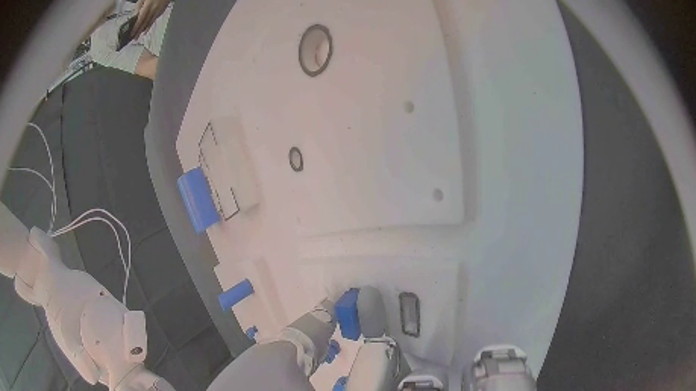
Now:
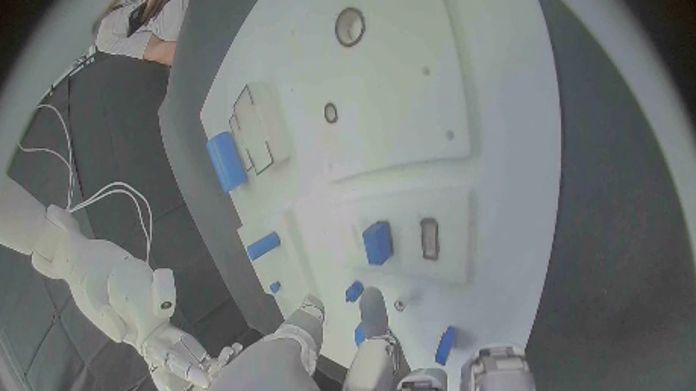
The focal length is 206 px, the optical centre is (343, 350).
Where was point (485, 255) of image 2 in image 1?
[474, 335]
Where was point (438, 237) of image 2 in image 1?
[420, 313]
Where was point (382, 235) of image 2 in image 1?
[357, 304]
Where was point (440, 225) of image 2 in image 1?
[422, 300]
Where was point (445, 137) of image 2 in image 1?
[431, 196]
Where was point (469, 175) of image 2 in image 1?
[460, 244]
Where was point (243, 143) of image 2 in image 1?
[213, 183]
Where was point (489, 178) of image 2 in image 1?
[484, 249]
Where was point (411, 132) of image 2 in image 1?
[389, 189]
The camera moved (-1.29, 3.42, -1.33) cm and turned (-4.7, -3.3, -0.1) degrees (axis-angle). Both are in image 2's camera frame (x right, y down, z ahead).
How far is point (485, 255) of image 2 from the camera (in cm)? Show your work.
In image 1: (474, 335)
Lens distortion: too large to triangulate
Depth by eye ≈ 10.8 cm
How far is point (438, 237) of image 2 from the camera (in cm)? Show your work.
In image 1: (420, 313)
Lens distortion: too large to triangulate
Depth by eye ≈ 11.9 cm
